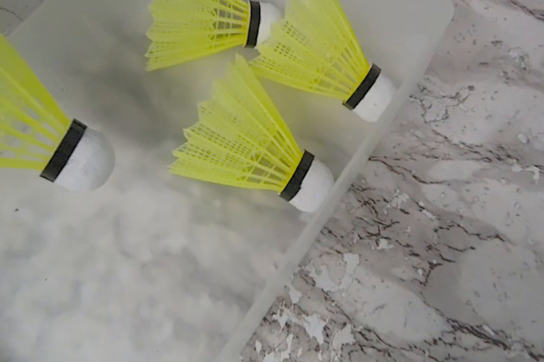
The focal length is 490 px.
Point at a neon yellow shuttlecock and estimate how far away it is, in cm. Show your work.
Location: (240, 147)
Edge pixels: (198, 110), (331, 183)
Size in the image = √((331 - 198)² + (183 - 110)²) = 152 px
Physical size ≈ 7.4 cm
Distance from the camera = focal length · physical size / size in the image = 490 · 7.4 / 152 = 23.9 cm
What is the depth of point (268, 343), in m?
0.240
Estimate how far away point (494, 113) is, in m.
0.288
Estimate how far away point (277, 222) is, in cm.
26.1
